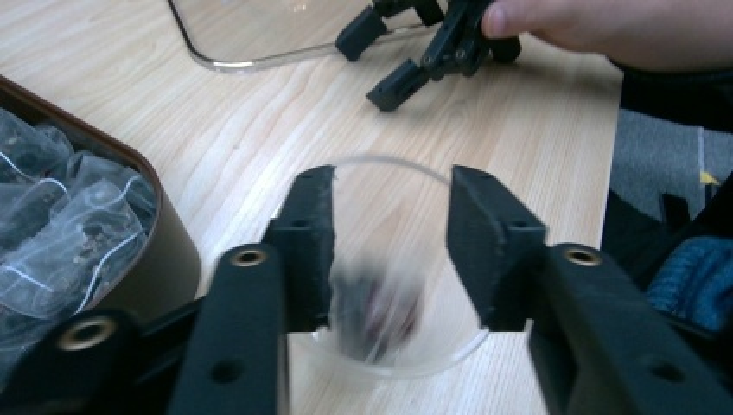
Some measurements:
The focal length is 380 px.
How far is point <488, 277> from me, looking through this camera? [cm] About 8.5 cm.
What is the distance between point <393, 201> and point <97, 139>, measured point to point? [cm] About 15.5 cm.
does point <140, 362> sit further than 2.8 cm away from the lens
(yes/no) Yes.
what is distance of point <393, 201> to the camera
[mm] About 236 mm.
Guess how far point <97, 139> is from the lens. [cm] About 16.2 cm.
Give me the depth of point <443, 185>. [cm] About 24.8 cm.
